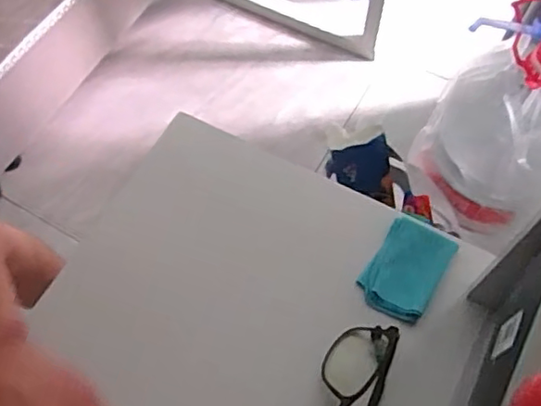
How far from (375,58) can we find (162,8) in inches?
23.42

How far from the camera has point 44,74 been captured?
4.410ft

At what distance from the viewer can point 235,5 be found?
1.60m

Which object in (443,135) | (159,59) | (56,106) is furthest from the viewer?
(159,59)

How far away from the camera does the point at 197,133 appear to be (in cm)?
47.5

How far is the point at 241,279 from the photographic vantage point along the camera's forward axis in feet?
1.47

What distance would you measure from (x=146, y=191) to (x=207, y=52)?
116.8 cm

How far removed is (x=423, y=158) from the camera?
1.07m

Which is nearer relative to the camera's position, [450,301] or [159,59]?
[450,301]

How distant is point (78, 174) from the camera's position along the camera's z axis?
1440mm

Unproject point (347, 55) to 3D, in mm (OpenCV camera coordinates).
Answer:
(198, -380, 1529)

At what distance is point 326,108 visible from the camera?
4.920 feet

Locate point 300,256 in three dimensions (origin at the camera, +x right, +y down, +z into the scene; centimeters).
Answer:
(2.3, 4.1, 44.9)

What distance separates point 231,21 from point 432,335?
4.344ft

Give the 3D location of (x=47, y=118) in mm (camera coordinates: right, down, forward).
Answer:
(-545, -207, 1407)

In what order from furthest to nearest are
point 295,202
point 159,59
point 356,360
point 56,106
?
point 159,59, point 56,106, point 295,202, point 356,360

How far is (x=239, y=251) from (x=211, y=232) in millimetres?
27

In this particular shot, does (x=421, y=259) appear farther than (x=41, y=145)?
No

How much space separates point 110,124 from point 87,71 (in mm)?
148

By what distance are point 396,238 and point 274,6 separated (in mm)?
1278

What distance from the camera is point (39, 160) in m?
1.41

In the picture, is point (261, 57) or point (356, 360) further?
point (261, 57)

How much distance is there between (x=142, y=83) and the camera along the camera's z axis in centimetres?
151.8
